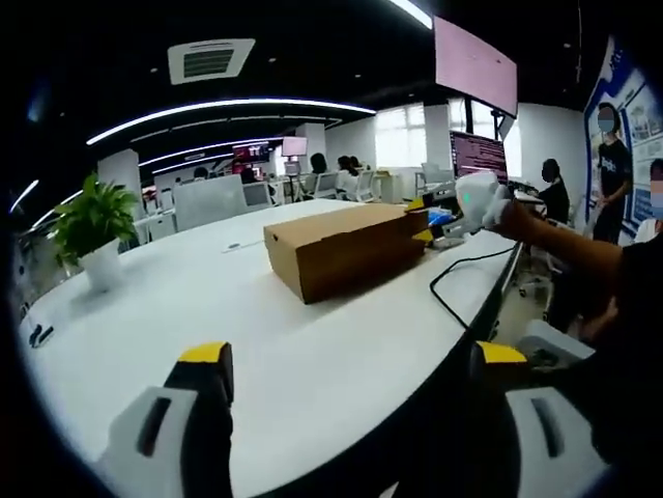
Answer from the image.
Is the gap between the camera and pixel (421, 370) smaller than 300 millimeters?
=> yes
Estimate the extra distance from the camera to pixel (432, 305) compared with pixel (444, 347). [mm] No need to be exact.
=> 51 millimeters
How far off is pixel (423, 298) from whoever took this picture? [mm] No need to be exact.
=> 245 millimeters
